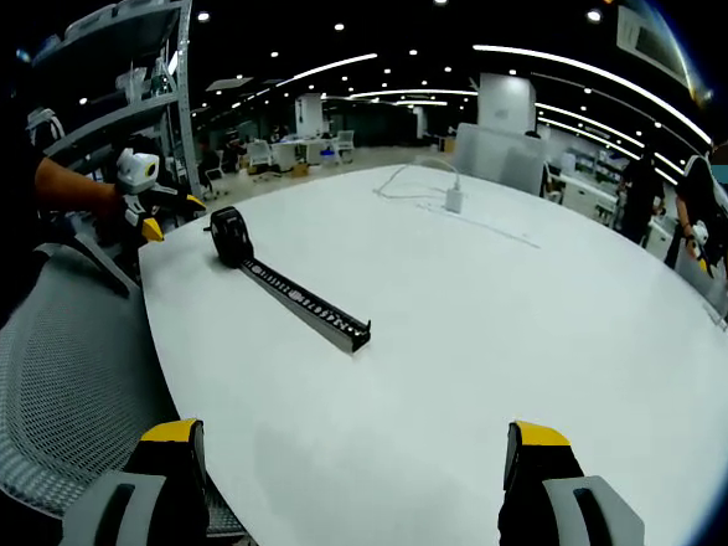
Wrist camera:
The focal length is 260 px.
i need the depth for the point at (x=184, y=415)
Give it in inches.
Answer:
6.2 inches
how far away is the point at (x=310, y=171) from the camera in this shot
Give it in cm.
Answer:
397.4 centimeters
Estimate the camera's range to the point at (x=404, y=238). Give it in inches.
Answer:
16.6 inches
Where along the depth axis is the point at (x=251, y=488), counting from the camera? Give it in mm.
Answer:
117 millimeters
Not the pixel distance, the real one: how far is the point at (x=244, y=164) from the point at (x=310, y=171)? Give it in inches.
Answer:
63.9 inches
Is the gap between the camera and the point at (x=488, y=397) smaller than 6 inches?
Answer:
No
